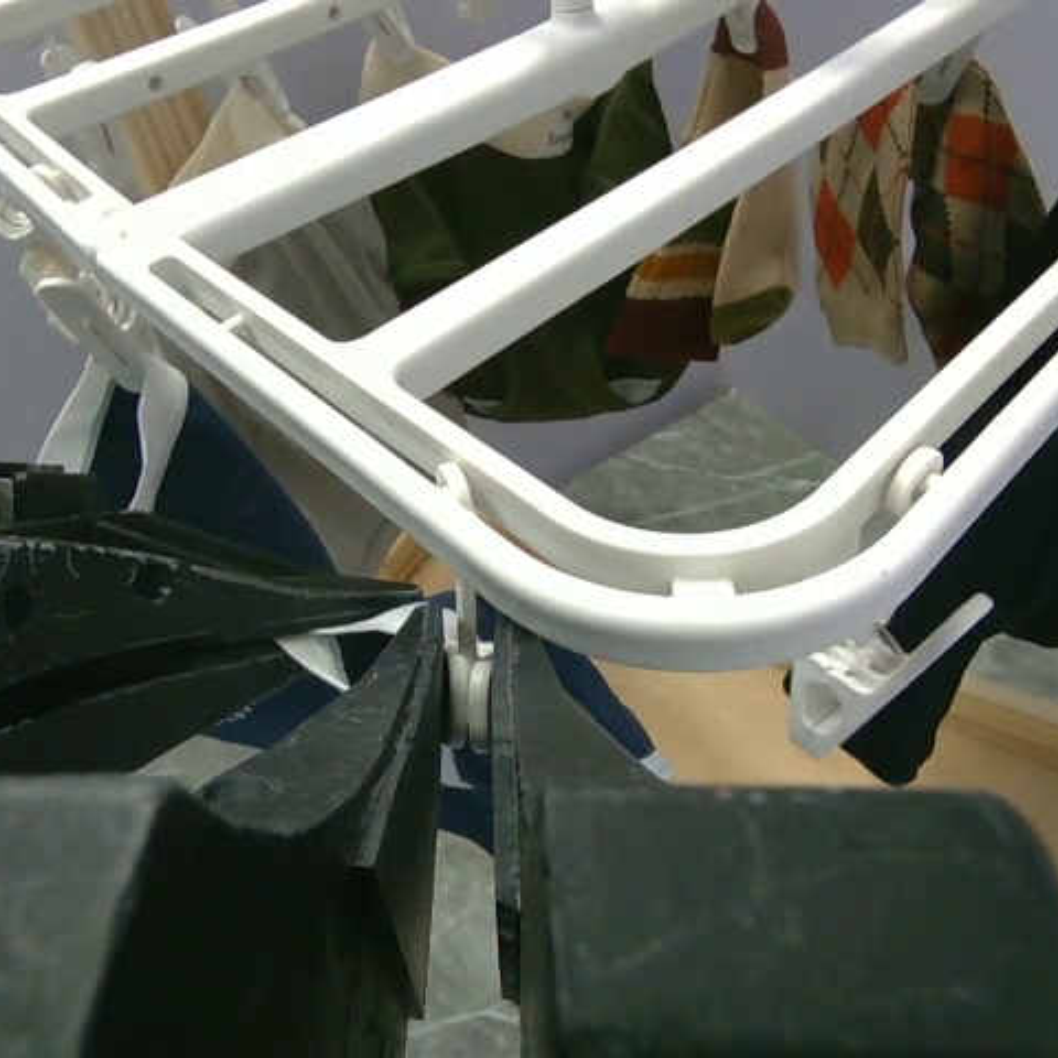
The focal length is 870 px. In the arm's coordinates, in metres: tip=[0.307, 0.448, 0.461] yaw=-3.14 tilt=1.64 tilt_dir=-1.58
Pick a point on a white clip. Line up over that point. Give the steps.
White clip: at (468, 655)
Going straight down, the gripper lands at: (471, 631)
Offset right in the picture: about 0.001 m
Offset up in the picture: about -0.011 m
Picture right, in the arm's axes = (cos(yaw), sin(yaw)) = (cos(-3.14), sin(-3.14)) = (-1.000, -0.002)
Picture up, in the arm's axes = (-sin(yaw), cos(yaw)) = (0.002, -1.000)
Move = offset right * picture right + offset up * picture up = 0.001 * (-1.000, -0.002) + (-0.011) * (0.002, -1.000) = (-0.001, 0.011) m
Target = tip + move = (0.307, 0.448) + (-0.001, 0.011) = (0.306, 0.459) m
Length of the move = sqrt((-0.001)^2 + 0.011^2) = 0.011 m
Lined up before moving (within 0.02 m)? 0.011 < 0.02, so yes
